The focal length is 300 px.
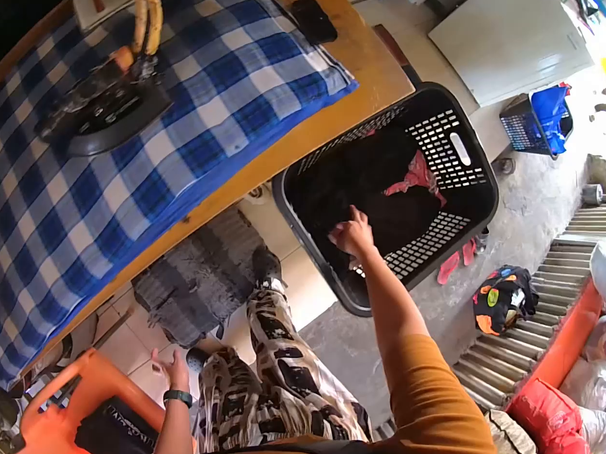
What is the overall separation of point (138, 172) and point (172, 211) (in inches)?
3.35

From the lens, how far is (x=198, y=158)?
1.405ft

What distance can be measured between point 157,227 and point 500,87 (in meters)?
1.68

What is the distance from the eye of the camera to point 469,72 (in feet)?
4.15

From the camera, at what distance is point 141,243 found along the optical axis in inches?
16.78

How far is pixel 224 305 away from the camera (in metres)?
1.15

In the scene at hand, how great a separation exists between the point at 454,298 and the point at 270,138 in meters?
1.35

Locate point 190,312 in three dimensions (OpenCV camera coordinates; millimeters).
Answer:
(-452, 341, 1107)

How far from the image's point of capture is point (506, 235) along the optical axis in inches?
56.63

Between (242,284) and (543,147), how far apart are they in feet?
5.77

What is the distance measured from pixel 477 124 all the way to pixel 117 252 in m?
1.67

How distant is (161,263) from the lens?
1.09 meters

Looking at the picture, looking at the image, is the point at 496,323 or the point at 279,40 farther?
the point at 496,323

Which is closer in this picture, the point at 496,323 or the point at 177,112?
the point at 177,112

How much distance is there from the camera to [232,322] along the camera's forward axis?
116.0 centimetres

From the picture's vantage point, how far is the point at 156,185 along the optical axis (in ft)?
1.36

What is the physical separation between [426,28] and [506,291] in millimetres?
1474

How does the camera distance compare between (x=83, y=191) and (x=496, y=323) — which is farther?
(x=496, y=323)

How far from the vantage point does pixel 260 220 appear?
3.757ft

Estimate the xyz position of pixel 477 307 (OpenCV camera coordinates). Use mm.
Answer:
(945, 431, 1376)

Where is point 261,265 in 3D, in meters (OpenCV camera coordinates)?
(-0.156, 0.144, 1.122)
